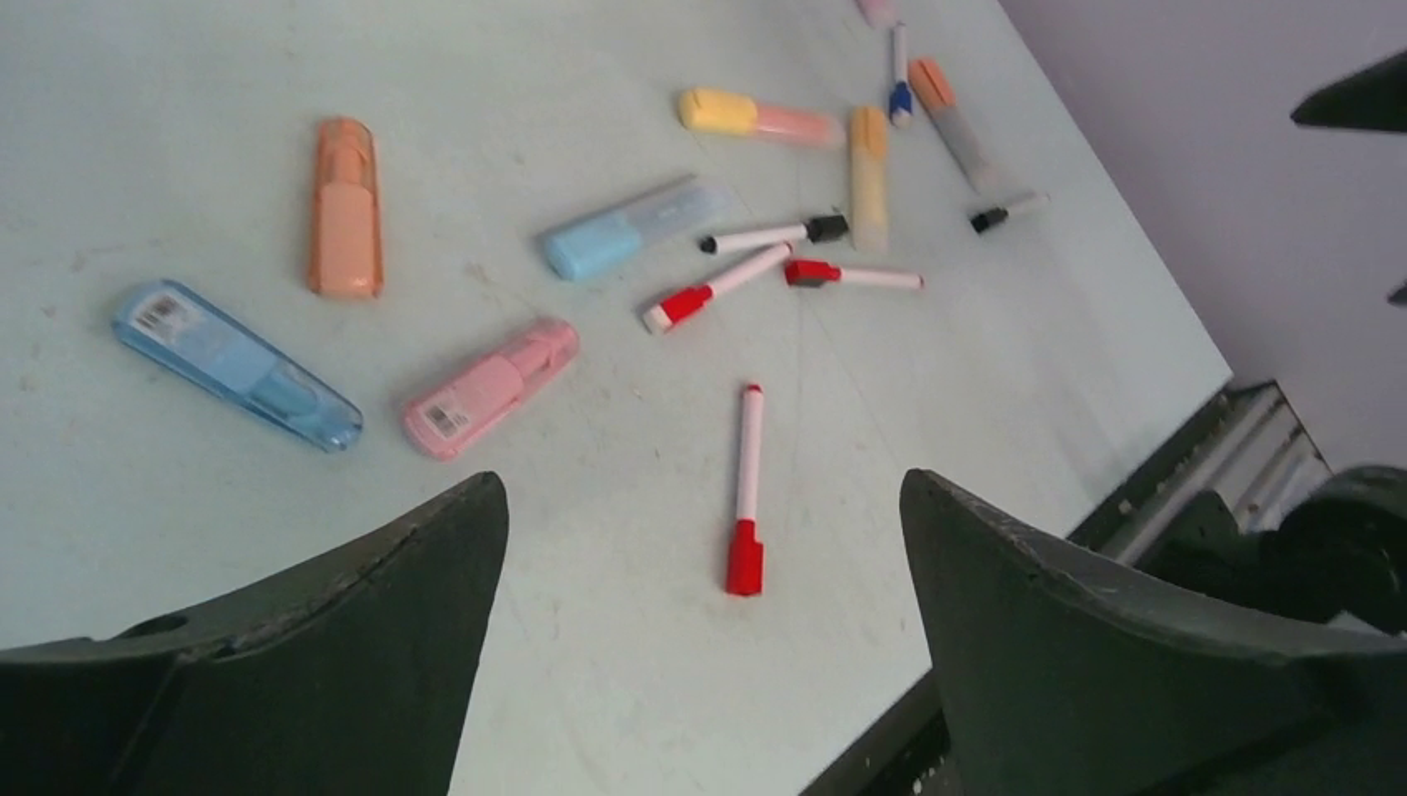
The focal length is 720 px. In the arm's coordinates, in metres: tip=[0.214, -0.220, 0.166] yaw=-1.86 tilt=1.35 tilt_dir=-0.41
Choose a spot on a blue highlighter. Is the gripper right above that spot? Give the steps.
Blue highlighter: pixel (168, 322)
Spot straight below the gripper: (513, 599)
Offset right in the picture ≈ -0.132 m
Offset up in the picture ≈ 0.081 m
Picture right, in the arm's axes = (cos(yaw), sin(yaw)) = (cos(-1.86), sin(-1.86)) = (-0.285, -0.958)
Picture up, in the arm's axes = (-sin(yaw), cos(yaw)) = (0.958, -0.285)
Move = offset right * picture right + offset up * picture up = -0.132 * (-0.285, -0.958) + 0.081 * (0.958, -0.285) = (0.115, 0.103) m
New position = tip + move = (0.214, -0.220) + (0.115, 0.103) = (0.329, -0.117) m
Length of the move = sqrt(0.115^2 + 0.103^2) = 0.154 m
Lined up (within 0.02 m)? 0.154 >= 0.02, so no
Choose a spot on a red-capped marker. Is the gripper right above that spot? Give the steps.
Red-capped marker: pixel (745, 551)
Spot straight below the gripper: (513, 599)
Offset right in the picture ≈ 0.098 m
Offset up in the picture ≈ 0.027 m
Picture right, in the arm's axes = (cos(yaw), sin(yaw)) = (cos(-1.86), sin(-1.86)) = (-0.285, -0.958)
Picture up, in the arm's axes = (-sin(yaw), cos(yaw)) = (0.958, -0.285)
Move = offset right * picture right + offset up * picture up = 0.098 * (-0.285, -0.958) + 0.027 * (0.958, -0.285) = (-0.002, -0.102) m
New position = tip + move = (0.214, -0.220) + (-0.002, -0.102) = (0.212, -0.322) m
Length of the move = sqrt((-0.002)^2 + (-0.102)^2) = 0.102 m
Lined up (within 0.02 m)? 0.102 >= 0.02, so no
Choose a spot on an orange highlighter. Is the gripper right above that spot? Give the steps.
Orange highlighter: pixel (344, 269)
Spot straight below the gripper: (513, 599)
Offset right in the picture ≈ -0.084 m
Offset up in the picture ≈ 0.117 m
Picture right, in the arm's axes = (cos(yaw), sin(yaw)) = (cos(-1.86), sin(-1.86)) = (-0.285, -0.958)
Picture up, in the arm's axes = (-sin(yaw), cos(yaw)) = (0.958, -0.285)
Move = offset right * picture right + offset up * picture up = -0.084 * (-0.285, -0.958) + 0.117 * (0.958, -0.285) = (0.136, 0.047) m
New position = tip + move = (0.214, -0.220) + (0.136, 0.047) = (0.350, -0.173) m
Length of the move = sqrt(0.136^2 + 0.047^2) = 0.144 m
Lined up (within 0.02 m)? 0.144 >= 0.02, so no
